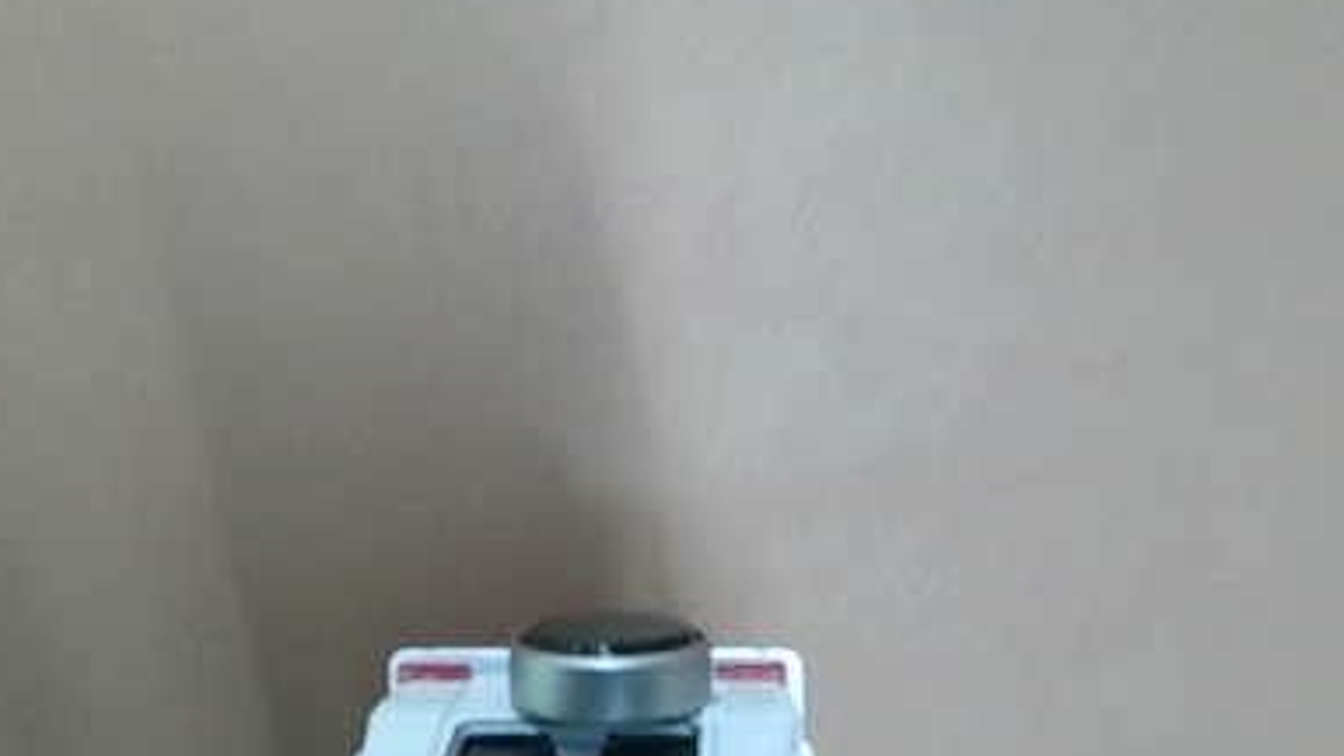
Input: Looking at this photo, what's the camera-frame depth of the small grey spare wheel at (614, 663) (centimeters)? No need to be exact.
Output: 14 cm
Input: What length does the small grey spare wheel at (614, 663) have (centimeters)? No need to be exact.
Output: 2 cm
